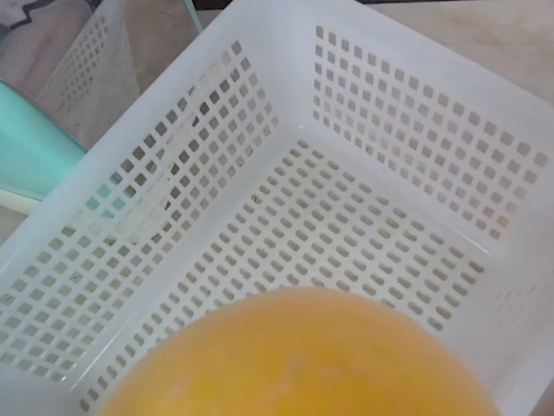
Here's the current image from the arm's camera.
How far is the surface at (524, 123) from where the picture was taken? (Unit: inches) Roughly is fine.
approximately 10 in
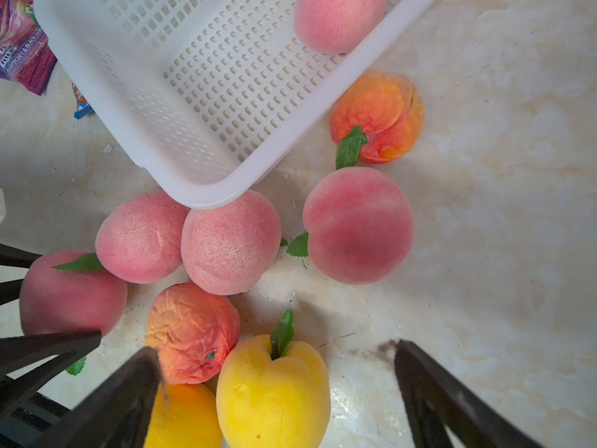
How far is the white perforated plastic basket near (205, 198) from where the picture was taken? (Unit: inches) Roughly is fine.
approximately 6 in
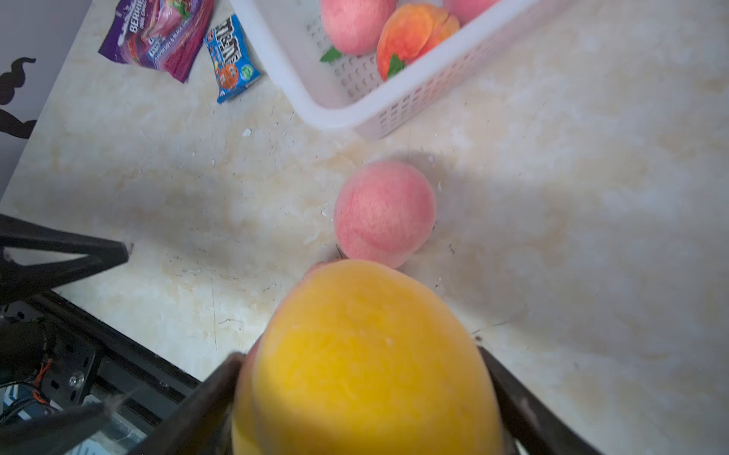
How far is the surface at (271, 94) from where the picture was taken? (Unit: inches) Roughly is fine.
approximately 13 in
